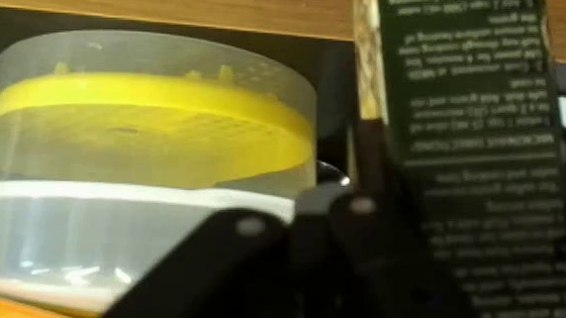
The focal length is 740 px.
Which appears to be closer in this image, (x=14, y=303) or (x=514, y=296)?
(x=514, y=296)

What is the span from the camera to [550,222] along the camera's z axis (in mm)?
134

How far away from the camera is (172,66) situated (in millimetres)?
312

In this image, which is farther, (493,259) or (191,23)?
(191,23)

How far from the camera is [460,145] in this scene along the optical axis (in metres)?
0.14

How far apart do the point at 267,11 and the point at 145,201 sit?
3.55 inches

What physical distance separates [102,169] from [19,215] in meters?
0.04

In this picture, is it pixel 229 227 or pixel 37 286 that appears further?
pixel 37 286

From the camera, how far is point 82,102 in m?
0.31

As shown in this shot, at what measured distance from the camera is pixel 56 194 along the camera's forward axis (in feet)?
0.97

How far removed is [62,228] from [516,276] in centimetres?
20.9

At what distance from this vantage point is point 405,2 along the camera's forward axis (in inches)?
5.58

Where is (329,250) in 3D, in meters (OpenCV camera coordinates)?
(0.008, 0.015, 0.120)

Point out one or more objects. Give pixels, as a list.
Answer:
- round clear container (126, 121)

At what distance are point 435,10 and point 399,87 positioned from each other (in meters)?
0.02

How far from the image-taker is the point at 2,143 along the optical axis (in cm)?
31.6

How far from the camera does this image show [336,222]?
123mm

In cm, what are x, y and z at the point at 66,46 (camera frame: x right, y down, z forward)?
(-9.0, -4.7, 31.3)
